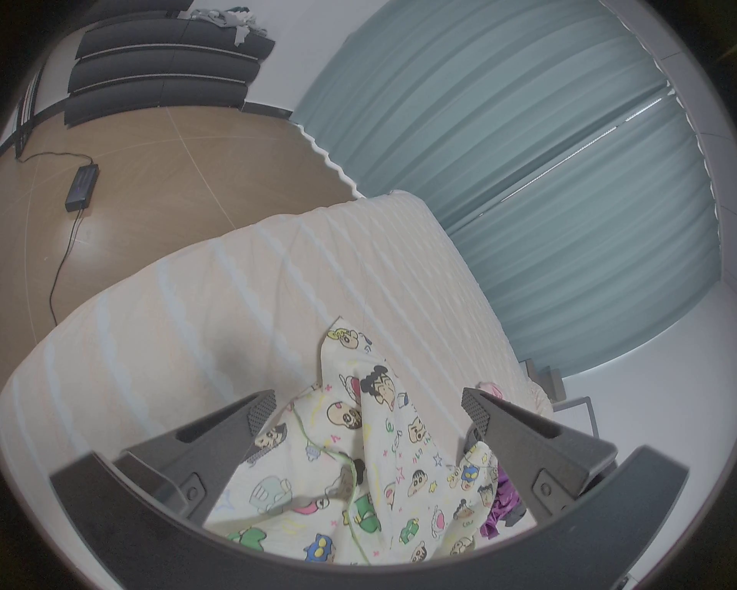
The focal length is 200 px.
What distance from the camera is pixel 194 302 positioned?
0.162 metres

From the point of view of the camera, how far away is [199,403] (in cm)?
12.9

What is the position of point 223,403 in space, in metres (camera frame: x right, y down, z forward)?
(-0.132, 0.099, 0.144)

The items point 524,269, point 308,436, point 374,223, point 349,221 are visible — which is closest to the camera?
point 308,436

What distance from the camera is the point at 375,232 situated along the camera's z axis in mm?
465

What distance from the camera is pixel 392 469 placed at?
180mm

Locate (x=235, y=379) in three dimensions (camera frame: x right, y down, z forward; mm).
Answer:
(-127, 81, 161)

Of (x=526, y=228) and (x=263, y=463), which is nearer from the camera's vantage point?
(x=263, y=463)

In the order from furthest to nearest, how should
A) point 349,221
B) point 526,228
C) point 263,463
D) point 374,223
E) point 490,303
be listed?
point 490,303 > point 526,228 > point 374,223 > point 349,221 > point 263,463

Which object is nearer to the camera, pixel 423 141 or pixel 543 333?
pixel 423 141

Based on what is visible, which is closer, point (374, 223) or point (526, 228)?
point (374, 223)

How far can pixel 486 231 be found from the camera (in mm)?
1144

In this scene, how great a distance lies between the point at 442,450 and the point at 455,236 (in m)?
1.262

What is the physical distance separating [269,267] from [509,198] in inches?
53.20

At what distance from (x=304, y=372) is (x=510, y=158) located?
4.740ft

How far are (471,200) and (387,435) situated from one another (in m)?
1.344

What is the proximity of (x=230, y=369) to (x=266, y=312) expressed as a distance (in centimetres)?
7.5

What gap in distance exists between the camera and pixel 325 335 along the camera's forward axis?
25.3 cm

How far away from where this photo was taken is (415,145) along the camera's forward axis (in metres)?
1.097

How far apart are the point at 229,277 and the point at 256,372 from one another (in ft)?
0.361

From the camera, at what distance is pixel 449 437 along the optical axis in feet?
1.061

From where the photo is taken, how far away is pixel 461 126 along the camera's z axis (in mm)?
916

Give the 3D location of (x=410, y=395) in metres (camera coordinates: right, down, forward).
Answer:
(0.070, 0.166, 0.305)
